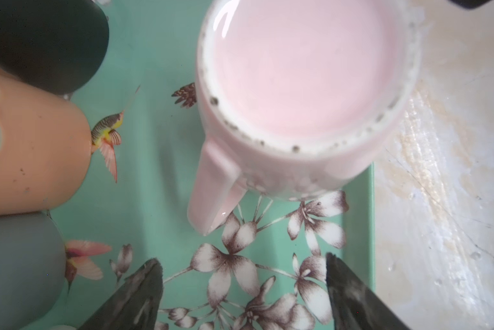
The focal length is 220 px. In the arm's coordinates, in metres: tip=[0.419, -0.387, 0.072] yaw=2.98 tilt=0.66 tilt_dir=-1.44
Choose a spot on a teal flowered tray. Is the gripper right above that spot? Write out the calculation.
Teal flowered tray: pixel (245, 296)
Going straight down, the gripper lands at: (258, 243)
Gap right in the image ≈ -0.009 m
Gap up in the image ≈ -0.032 m
Image right, in the arm's axes = (cos(yaw), sin(yaw)) = (cos(2.98), sin(2.98)) = (-0.987, 0.161)
Image up, in the arm's axes = (-sin(yaw), cos(yaw)) = (-0.161, -0.987)
Move = gap right × image right + gap up × image up = -0.009 × (-0.987, 0.161) + (-0.032) × (-0.161, -0.987) = (0.014, 0.030) m
New position = tip + move = (0.419, -0.387) + (0.014, 0.030) = (0.433, -0.357) m
Distance to move = √(0.014² + 0.030²) = 0.033 m
Lined up (within 0.02 m)? 0.033 ≥ 0.02, so no
